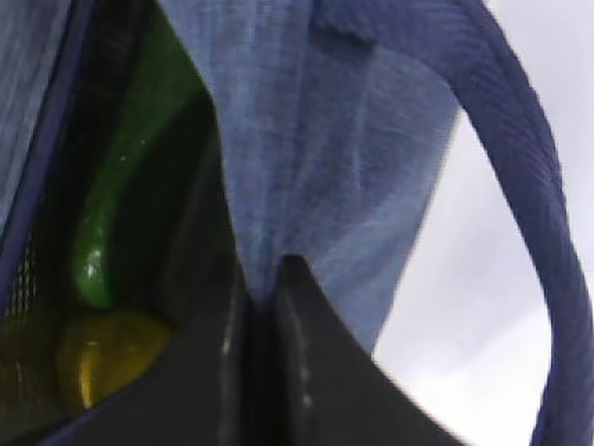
Question: Estimate the distance from the camera to point (249, 302). (in cm) Reply in plain English.
Answer: Roughly 10.3 centimeters from the viewpoint.

Question: Please tell me the depth of point (450, 153) as seen from the camera. (in cm) Reply in plain English.
Answer: It's roughly 33.3 centimeters from the lens.

Question: What's the distance to point (460, 367) from the camera position (cm)? Reply in plain English.
Answer: 33.5 centimeters from the camera.

Question: Point (460, 367) from point (450, 153), distance (cm)? Reply in plain English.
Answer: Just about 10.2 centimeters.

Question: From this vantage point, how far off is point (427, 316) (cm)? Reply in plain English.
Answer: 33.5 centimeters, roughly.

Question: What distance separates point (470, 240) from the camera (cm)? Reply in plain English.
Answer: About 33.3 centimeters from the camera.

Question: More than 20 centimeters between the camera and point (572, 229)?
Answer: yes

